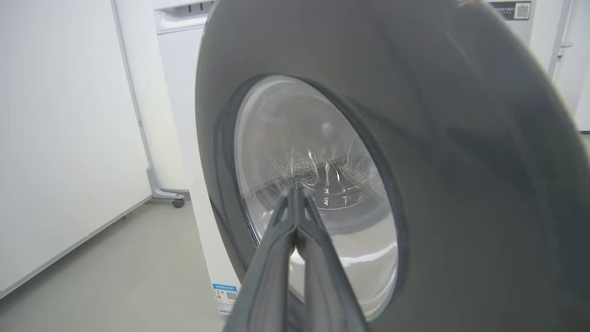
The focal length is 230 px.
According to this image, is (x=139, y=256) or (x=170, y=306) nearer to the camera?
(x=170, y=306)

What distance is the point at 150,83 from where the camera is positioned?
1.07 meters

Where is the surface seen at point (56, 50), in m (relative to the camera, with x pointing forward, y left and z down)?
(0.760, 0.836, -0.391)

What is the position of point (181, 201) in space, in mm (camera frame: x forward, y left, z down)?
(1229, 601, 225)

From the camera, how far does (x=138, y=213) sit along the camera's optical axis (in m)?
1.18

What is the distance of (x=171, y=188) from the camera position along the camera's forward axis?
4.132 ft

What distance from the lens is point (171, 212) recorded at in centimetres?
118.4

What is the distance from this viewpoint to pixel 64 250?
79.9 centimetres

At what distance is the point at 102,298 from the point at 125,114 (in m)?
0.78

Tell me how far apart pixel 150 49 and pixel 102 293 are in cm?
98.7

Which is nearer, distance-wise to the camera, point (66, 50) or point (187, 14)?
point (187, 14)

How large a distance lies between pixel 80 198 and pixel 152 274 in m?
0.42

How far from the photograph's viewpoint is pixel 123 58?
1.03m

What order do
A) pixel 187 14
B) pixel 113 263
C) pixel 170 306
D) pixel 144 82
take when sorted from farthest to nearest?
1. pixel 144 82
2. pixel 113 263
3. pixel 170 306
4. pixel 187 14

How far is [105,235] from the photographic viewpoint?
1006 millimetres

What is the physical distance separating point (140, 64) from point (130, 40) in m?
0.11

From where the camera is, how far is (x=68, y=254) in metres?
0.88

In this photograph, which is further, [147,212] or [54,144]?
[147,212]

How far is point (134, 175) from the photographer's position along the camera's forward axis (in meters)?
1.12

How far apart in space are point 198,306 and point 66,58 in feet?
3.24

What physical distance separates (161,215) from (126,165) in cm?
29.6

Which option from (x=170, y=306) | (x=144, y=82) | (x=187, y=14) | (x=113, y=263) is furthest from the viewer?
(x=144, y=82)

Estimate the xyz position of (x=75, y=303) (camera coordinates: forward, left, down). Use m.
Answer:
(0.672, 0.679, 0.450)
